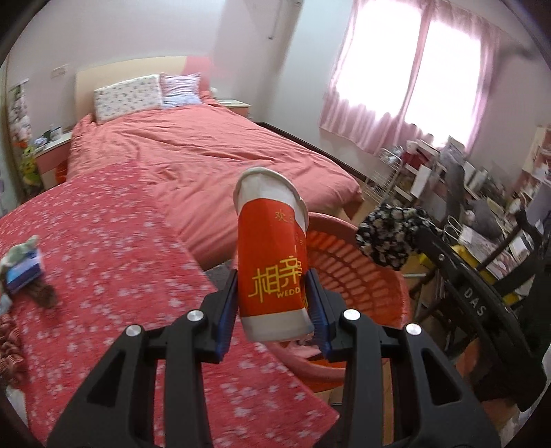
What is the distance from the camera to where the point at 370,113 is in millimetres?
1858

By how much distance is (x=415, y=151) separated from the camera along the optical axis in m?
1.416

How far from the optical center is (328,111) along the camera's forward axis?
86.54 inches

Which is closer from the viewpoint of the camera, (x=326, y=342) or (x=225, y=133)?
(x=326, y=342)

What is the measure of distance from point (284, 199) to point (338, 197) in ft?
3.180

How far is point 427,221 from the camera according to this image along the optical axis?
0.159 m

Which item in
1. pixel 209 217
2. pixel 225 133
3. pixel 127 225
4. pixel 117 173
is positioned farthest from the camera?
pixel 225 133

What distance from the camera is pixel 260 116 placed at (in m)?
2.871

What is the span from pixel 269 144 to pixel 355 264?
1071 mm

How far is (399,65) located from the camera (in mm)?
1376

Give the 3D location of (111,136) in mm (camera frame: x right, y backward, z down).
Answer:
(-1104, -1011, -602)

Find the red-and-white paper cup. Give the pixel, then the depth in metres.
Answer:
(272,272), 0.098 metres

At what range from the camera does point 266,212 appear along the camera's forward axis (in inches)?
4.23

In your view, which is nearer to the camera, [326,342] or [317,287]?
[326,342]

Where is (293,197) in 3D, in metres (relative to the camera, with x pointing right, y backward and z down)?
(0.011, -0.124, -0.017)

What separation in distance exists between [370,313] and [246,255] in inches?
13.17

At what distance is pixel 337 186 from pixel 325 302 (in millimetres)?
1022

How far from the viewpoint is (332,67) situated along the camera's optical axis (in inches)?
76.36
